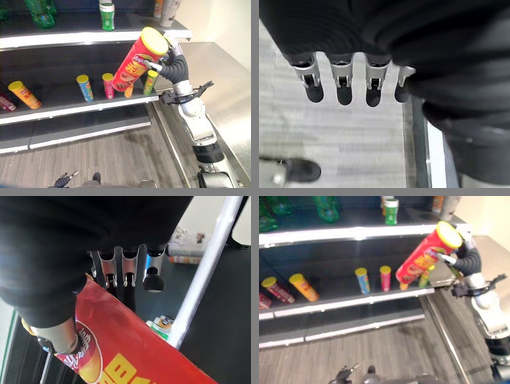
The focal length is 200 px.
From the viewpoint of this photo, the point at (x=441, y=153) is 570 millimeters away.
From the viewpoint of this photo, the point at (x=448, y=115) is 65 millimeters away.
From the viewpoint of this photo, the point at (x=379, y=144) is 655 millimeters away.
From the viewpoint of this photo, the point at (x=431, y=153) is 558 millimeters away.
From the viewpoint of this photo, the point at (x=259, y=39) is 609 millimeters away.
